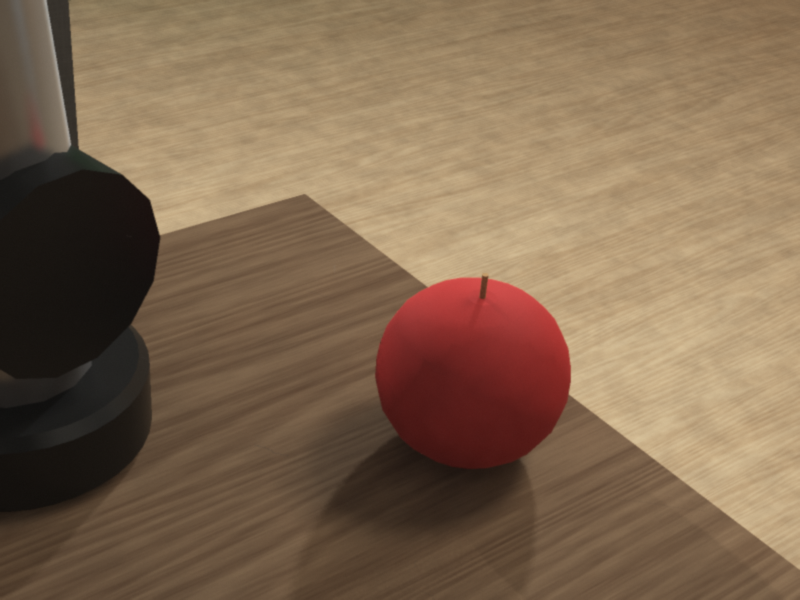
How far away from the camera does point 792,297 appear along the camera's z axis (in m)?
2.211

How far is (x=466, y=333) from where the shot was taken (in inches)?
18.96

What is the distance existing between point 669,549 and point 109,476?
213 mm

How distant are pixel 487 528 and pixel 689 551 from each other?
0.250 feet

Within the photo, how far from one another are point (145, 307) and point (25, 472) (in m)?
0.144

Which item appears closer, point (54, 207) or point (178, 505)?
point (54, 207)

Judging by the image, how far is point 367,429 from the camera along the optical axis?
53.6cm

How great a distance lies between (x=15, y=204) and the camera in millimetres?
417

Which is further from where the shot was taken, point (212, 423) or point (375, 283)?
point (375, 283)

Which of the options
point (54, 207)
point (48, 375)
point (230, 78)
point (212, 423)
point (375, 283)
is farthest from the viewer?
point (230, 78)

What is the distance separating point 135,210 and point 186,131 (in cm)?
215.6

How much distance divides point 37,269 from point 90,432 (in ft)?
0.233

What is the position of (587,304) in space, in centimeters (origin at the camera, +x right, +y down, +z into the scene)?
(30.9, 0.7, 214.6)

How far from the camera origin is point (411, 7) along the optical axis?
126.85 inches

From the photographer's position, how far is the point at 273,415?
53.9 centimetres

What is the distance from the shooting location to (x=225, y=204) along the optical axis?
2336mm

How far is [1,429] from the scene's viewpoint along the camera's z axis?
46.6 cm

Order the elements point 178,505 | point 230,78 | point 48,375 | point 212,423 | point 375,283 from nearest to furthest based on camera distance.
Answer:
point 48,375, point 178,505, point 212,423, point 375,283, point 230,78

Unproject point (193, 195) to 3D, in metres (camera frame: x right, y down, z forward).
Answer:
(-0.373, -0.189, 2.355)

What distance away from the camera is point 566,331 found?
207.5cm

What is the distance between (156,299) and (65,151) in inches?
6.55

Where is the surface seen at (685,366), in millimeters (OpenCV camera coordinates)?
(442, 103, 2018)
